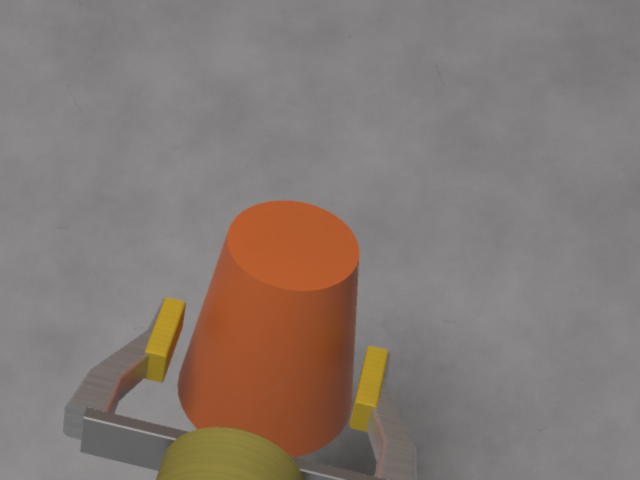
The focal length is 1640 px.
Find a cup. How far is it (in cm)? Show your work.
Location: (277, 329)
Opposite edges: (204, 302), (354, 346)
Size in pixels = sqrt((354 - 204)^2 + (346 - 302)^2) = 156 px
Physical size ≈ 6.8 cm
Distance from the camera = focal length * physical size / size in pixels = 1640 * 6.8 / 156 = 71.5 cm
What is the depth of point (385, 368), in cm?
69.3
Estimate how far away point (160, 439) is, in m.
0.644
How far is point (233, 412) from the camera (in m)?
0.705
